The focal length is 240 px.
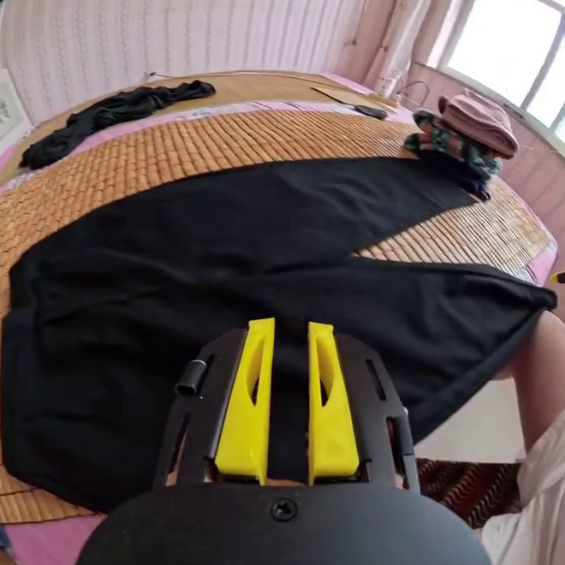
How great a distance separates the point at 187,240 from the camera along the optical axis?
368 mm

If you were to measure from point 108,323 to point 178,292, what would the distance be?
10.6 cm

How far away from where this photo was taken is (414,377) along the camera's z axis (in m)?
0.276

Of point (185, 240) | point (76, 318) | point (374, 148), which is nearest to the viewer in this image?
point (76, 318)

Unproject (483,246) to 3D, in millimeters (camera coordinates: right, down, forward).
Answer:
(522, -116, 504)

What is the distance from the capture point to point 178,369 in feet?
0.838

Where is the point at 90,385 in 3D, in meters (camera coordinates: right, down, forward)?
(-0.239, 0.115, 0.223)

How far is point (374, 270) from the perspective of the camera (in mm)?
374

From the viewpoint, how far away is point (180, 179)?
47.3cm

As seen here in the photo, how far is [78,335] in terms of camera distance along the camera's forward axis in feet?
0.837

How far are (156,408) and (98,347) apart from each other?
0.116 m

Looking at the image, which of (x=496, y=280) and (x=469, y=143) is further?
(x=469, y=143)

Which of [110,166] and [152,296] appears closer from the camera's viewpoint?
[152,296]

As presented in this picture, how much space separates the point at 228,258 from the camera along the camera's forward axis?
35.6 cm

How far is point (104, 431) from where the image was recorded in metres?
0.197

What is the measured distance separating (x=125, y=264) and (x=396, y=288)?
41.9cm

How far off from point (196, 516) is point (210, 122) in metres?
0.909

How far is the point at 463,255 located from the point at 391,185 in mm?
249

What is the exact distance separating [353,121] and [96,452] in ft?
3.985

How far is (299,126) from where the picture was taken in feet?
2.427

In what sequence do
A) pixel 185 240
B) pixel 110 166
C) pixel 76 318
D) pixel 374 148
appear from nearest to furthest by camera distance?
pixel 76 318 < pixel 185 240 < pixel 110 166 < pixel 374 148

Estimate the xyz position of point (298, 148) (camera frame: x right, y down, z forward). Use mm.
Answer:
(40, -373, 624)

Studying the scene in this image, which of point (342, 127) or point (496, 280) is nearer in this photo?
point (496, 280)
